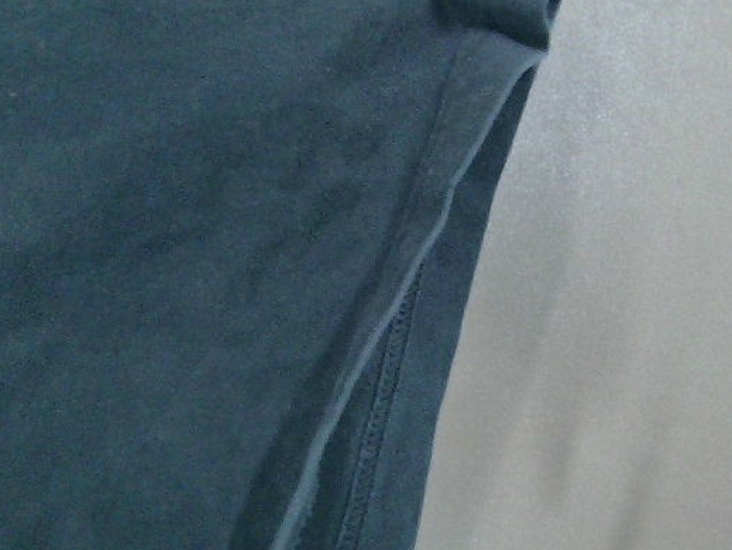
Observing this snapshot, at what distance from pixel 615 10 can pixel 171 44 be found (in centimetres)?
12.8

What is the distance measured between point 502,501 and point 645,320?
6.8 centimetres

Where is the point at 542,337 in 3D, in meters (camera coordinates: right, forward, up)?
(0.051, 0.188, -0.018)

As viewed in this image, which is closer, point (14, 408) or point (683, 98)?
point (14, 408)

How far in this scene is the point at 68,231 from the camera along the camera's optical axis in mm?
166

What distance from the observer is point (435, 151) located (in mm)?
179

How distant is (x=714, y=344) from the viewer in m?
0.193

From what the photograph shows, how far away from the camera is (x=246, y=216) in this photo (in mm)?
173

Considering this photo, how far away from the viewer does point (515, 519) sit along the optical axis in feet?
0.605

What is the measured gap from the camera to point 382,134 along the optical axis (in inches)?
7.09

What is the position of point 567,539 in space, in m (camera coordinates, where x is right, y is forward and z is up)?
(0.059, 0.186, -0.077)

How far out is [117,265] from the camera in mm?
170

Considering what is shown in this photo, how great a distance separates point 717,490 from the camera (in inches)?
7.50

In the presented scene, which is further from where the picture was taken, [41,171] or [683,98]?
[683,98]

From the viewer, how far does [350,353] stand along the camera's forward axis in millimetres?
174

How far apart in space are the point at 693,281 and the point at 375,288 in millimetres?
98

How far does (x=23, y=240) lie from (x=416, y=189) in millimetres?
100

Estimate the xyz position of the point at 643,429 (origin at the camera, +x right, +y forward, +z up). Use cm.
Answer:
(8.3, 18.9, -4.6)

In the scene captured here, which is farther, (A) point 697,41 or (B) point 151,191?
(A) point 697,41

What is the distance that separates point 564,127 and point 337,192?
0.071 m

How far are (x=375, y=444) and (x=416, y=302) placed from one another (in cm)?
4.0
